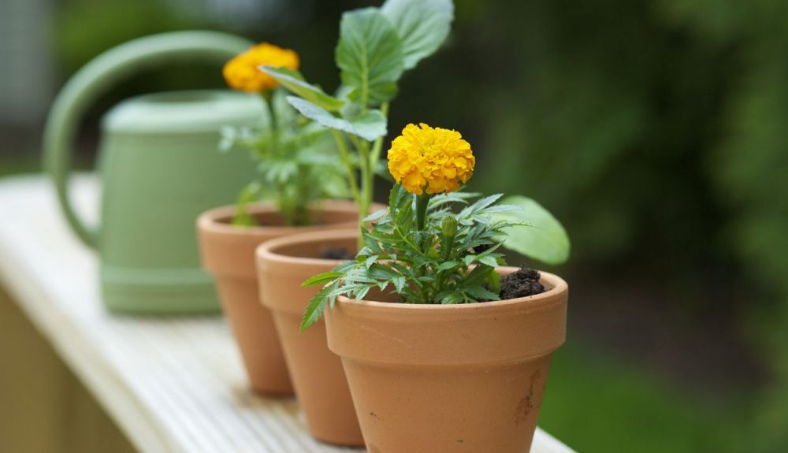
Let me know the depth of the terracotta flower pot rim at x=463, y=309. Tell me briefly.
Roughly 0.698 m.
Let me know the depth of the clay pot at x=309, y=344. Tell me briefly.
Roughly 0.813 m.
Let me know the depth of the watering can handle. Tell me briefly.
Roughly 1.127 m.
Let me know the depth of the spot at x=366, y=319. Tell me briefly.
Roughly 0.714 m.
